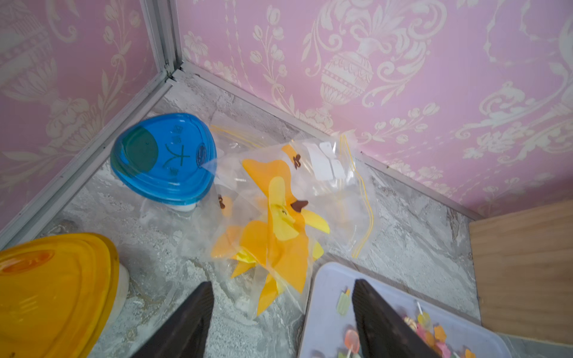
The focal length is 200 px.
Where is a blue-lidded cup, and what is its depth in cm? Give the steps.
Pixel: (161, 158)
Opposite edges: (148, 198), (183, 113)
Size in pixels = sqrt((183 - 148)^2 + (198 - 113)^2) = 92 px
Actual size ≈ 8.9 cm
Depth = focal length * actual size / size in pixels = 200 * 8.9 / 92 = 19.3 cm
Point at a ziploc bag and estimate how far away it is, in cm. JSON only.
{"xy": [279, 217], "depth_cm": 17.2}
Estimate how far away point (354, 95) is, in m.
0.365
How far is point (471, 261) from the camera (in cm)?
42.0
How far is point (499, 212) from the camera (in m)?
0.483
